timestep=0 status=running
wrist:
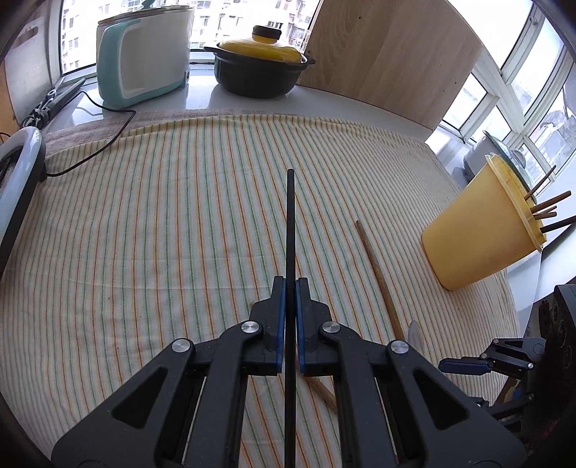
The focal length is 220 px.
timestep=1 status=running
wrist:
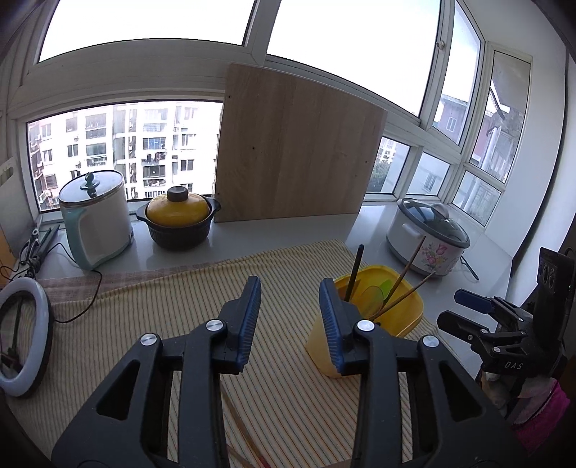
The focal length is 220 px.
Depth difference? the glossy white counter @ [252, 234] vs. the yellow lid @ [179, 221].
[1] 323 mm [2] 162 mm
2
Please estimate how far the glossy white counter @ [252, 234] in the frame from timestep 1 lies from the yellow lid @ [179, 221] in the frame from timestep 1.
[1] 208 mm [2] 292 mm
1
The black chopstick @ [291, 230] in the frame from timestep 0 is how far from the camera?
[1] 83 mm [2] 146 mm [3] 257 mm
2
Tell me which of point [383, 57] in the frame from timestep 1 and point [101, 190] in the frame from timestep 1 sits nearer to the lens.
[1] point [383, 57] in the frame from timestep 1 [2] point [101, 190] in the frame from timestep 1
2
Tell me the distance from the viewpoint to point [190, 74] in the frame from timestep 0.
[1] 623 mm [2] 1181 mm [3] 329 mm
3
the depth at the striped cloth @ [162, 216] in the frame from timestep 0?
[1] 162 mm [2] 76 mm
1
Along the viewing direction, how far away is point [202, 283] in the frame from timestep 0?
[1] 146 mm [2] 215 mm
1
